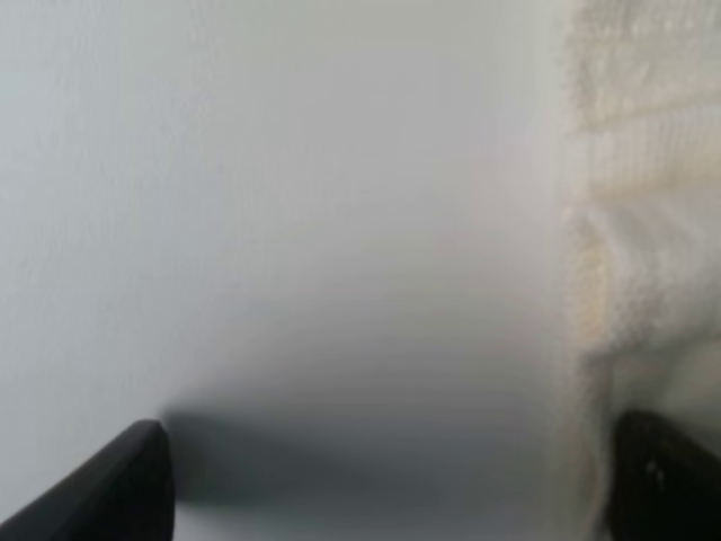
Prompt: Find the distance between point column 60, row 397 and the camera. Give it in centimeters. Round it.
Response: 11 centimeters

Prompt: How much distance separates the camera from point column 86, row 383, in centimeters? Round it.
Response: 11 centimeters

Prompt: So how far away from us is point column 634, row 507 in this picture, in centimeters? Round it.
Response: 10 centimeters

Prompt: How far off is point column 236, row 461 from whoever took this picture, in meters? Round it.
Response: 0.12 meters

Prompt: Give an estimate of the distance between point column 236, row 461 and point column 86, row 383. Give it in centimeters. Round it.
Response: 3 centimeters

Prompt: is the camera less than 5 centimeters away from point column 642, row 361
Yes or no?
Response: No

